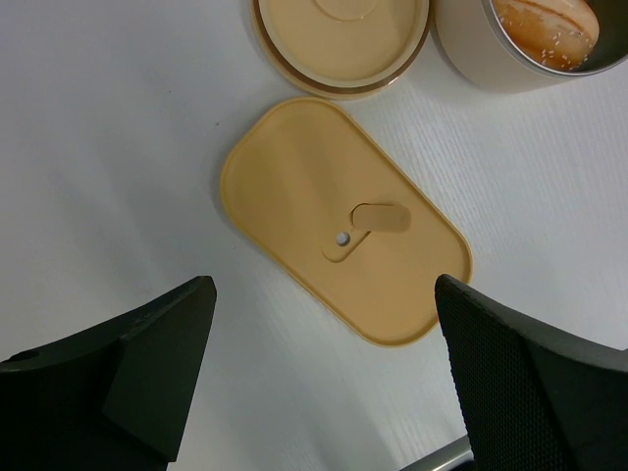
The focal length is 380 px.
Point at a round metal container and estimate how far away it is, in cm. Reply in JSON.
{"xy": [476, 43], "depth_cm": 21.9}
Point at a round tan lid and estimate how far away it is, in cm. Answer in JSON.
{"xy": [339, 48], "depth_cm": 23.8}
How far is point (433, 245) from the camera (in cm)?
27.3
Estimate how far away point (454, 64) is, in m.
0.25
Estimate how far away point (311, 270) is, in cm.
26.5
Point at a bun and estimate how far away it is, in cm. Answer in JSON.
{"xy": [556, 31], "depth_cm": 20.6}
